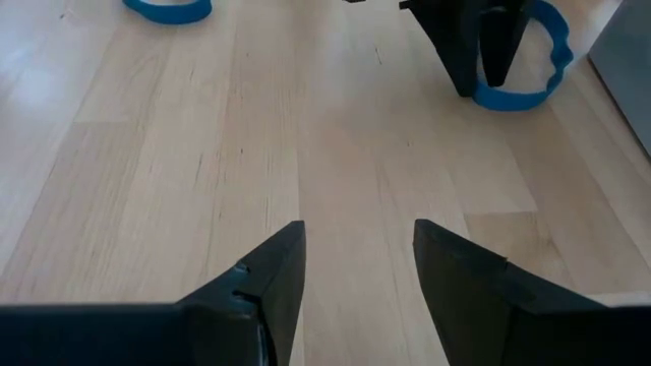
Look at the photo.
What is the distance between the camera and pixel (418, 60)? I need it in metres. 0.264 m
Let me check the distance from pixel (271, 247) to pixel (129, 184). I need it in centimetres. 14.0 cm
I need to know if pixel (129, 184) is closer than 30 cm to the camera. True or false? True
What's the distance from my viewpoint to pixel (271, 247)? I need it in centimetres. 8.5 cm
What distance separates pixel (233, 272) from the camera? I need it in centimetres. 7.1 cm
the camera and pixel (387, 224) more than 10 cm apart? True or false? True
